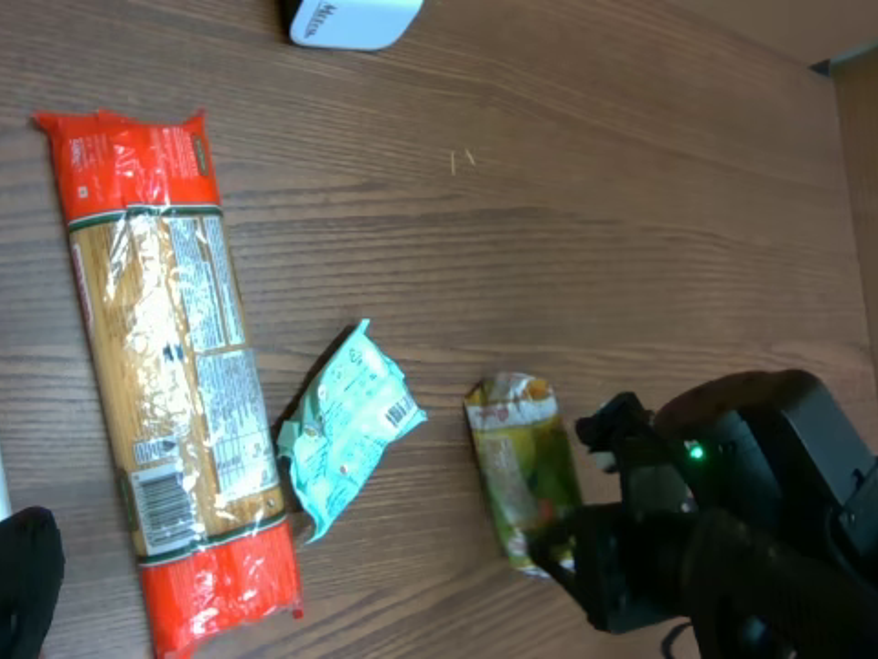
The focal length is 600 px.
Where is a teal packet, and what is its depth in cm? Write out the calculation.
Position in the image: (355, 414)
Edges: (301, 397), (375, 462)
Size in pixels = sqrt((375 - 301)**2 + (462 - 397)**2) = 98 px
Actual size ~ 6.4 cm
Distance = focal length * actual size / size in pixels = 600 * 6.4 / 98 = 39.2 cm
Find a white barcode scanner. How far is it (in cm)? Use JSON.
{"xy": [359, 30], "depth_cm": 41.2}
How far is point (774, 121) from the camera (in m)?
0.735
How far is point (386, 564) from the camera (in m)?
0.402
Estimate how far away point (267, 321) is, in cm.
38.0
